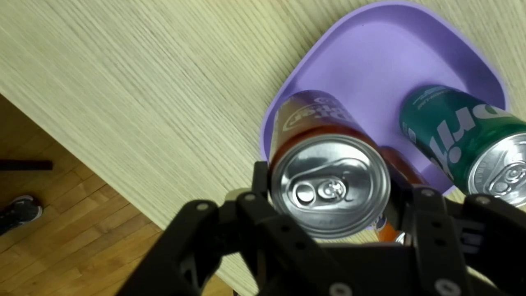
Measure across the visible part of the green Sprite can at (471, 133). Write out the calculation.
Real size: about 6.1 cm
Edge pixels: (450, 181), (486, 102)
Apparent size = sqrt((486 - 450)^2 + (181 - 102)^2) = 87 px
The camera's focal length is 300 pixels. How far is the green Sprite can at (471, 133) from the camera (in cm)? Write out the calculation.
Distance from the camera = focal length * real size / apparent size = 300 * 6.1 / 87 = 21.0 cm
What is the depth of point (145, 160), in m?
0.306
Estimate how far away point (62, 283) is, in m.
1.408
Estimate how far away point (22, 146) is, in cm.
111.1
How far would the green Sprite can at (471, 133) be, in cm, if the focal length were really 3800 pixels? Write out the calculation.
Distance from the camera = focal length * real size / apparent size = 3800 * 6.1 / 87 = 266.4 cm
